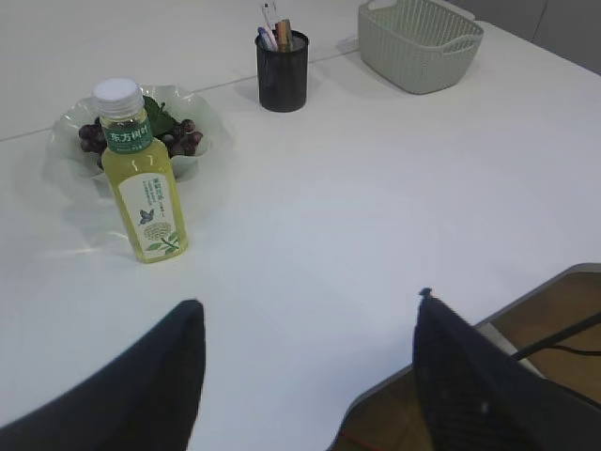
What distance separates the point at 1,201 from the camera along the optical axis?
0.595 meters

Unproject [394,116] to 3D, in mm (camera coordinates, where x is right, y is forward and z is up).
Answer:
(154, 758, 155)

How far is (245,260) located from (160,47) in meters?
0.586

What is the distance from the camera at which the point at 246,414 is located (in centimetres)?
40.6

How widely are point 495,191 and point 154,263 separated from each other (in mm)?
447

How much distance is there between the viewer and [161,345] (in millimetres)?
93

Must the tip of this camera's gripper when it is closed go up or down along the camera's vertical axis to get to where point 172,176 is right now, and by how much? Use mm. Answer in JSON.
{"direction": "up", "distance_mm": 67}

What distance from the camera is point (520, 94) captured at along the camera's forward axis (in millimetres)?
810

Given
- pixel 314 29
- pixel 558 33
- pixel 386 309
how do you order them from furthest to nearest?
pixel 558 33
pixel 314 29
pixel 386 309

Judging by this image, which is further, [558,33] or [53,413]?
[558,33]

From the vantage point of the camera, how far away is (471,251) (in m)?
0.546

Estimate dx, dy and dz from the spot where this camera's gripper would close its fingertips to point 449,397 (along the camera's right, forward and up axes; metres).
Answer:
(0.029, -0.024, -0.007)

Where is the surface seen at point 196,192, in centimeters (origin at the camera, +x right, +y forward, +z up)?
(-13.8, 61.4, 2.5)

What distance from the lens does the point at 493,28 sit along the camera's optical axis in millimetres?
1015

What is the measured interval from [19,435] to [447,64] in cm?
80.1

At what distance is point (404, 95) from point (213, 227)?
43.3 cm

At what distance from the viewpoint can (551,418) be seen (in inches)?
2.71

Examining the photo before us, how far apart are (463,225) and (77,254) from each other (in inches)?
18.14

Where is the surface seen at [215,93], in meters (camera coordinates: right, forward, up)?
(-0.147, 0.801, 0.203)

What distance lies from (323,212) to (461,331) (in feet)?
1.613

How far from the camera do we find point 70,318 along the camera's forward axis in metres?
0.473

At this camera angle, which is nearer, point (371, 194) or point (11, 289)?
point (11, 289)

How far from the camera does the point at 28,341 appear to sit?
1.489 ft

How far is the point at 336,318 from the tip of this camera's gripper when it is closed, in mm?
367

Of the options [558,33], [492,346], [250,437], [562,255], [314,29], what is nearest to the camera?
[492,346]

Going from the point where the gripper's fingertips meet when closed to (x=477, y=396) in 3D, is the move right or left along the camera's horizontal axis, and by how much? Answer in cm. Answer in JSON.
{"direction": "right", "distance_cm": 2.9}
